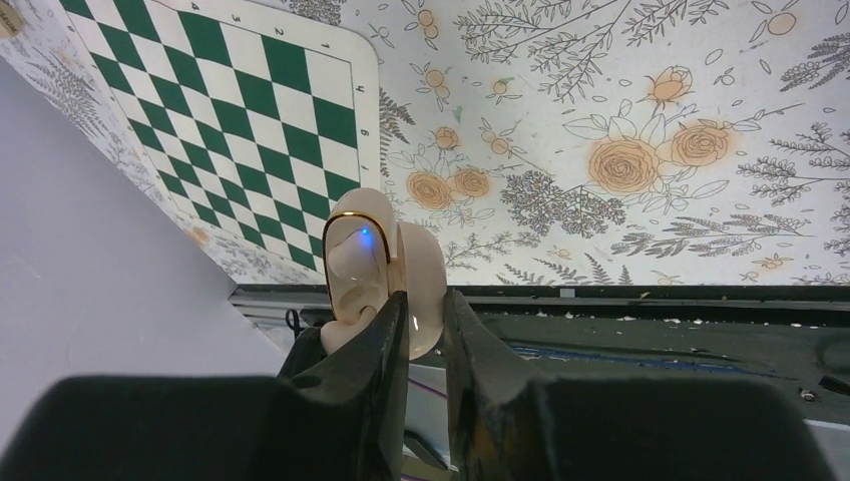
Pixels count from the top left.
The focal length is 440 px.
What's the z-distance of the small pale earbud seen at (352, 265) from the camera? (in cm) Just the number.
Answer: 14.3
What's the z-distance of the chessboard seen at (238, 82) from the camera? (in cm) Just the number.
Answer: 35.3
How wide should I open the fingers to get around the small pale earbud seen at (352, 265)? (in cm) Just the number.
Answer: 1.6
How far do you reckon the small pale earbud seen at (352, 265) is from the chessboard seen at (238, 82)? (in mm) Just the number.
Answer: 285
